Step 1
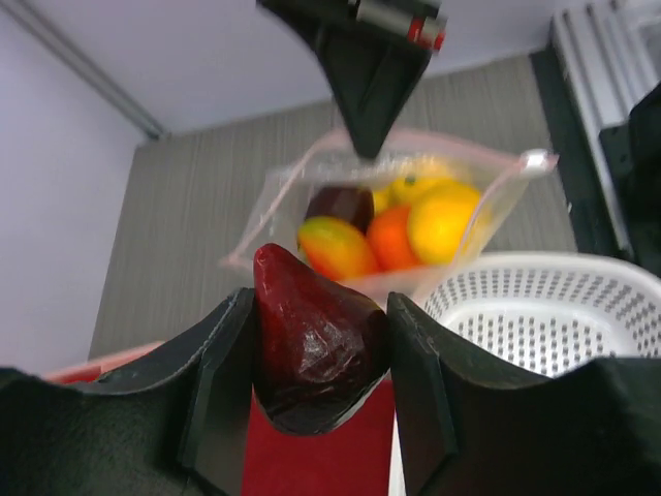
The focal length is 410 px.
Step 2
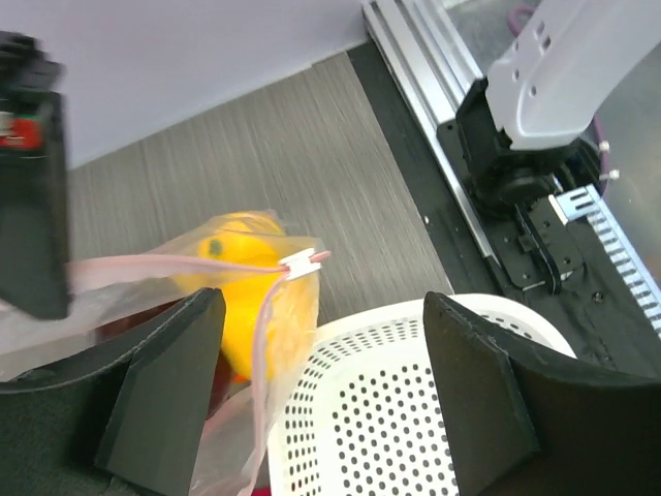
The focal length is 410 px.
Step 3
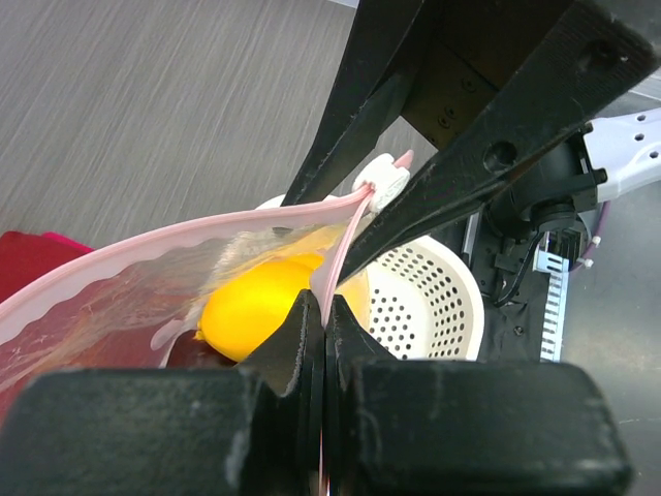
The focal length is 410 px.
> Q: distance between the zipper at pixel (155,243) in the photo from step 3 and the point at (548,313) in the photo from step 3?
about 458 mm
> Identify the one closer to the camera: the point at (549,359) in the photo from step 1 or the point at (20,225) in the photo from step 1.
the point at (549,359) in the photo from step 1
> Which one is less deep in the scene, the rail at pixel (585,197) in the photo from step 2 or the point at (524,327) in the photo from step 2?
the point at (524,327) in the photo from step 2
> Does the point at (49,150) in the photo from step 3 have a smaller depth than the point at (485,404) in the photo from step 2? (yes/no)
no
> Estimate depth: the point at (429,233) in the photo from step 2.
about 435 mm
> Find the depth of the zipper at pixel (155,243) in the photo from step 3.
about 122 mm
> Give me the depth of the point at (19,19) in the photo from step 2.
about 406 mm
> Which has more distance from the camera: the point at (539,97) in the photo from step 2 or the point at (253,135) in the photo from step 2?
the point at (253,135) in the photo from step 2
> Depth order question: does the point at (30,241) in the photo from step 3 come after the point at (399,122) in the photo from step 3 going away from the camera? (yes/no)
no
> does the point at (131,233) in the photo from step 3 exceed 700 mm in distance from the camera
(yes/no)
no
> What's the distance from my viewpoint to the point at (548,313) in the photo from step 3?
about 459 mm
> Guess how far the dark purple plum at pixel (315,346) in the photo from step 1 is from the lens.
about 115 mm
